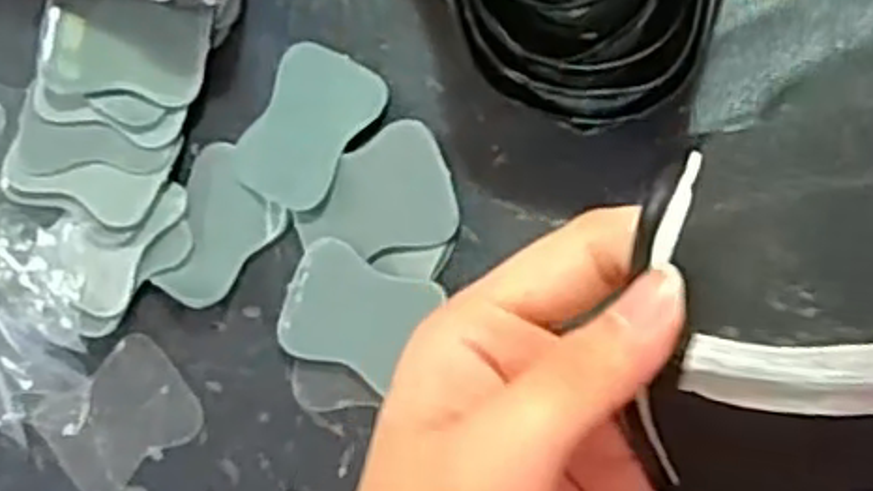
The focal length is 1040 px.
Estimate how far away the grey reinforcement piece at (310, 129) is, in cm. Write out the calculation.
Edge pixels: (351, 58), (266, 201)
Actual size ≈ 8.1 cm
Apparent size = √((351 - 266)² + (201 - 58)²) = 166 px
Distance from the camera = focal length × actual size / apparent size = 1040 × 8.1 / 166 = 50.7 cm
